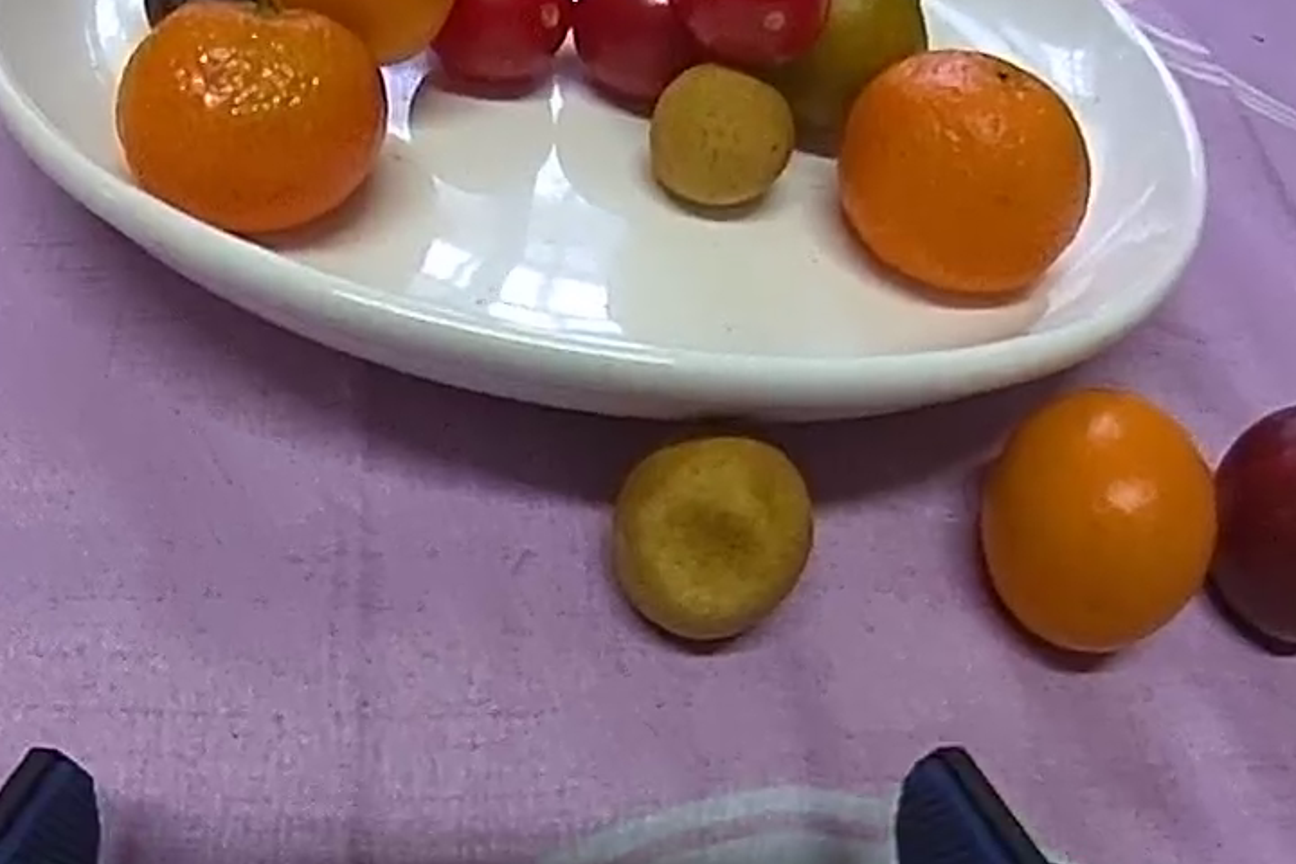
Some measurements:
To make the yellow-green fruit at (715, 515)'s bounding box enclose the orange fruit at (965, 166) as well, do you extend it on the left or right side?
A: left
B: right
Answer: B: right
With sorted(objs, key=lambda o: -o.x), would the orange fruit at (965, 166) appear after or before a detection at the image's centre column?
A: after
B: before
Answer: B: before
